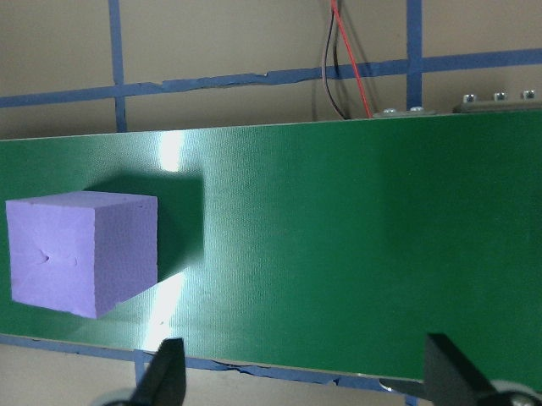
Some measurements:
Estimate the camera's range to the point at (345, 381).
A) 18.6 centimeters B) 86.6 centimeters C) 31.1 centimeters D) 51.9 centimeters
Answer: C
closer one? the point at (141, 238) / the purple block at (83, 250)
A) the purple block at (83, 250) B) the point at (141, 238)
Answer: A
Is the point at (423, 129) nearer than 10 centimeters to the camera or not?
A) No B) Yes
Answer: A
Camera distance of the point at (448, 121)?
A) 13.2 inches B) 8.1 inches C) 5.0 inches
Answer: B
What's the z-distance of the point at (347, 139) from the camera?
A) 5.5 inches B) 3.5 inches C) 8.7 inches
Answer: C
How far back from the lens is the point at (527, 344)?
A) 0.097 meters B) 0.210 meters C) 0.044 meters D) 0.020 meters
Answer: B
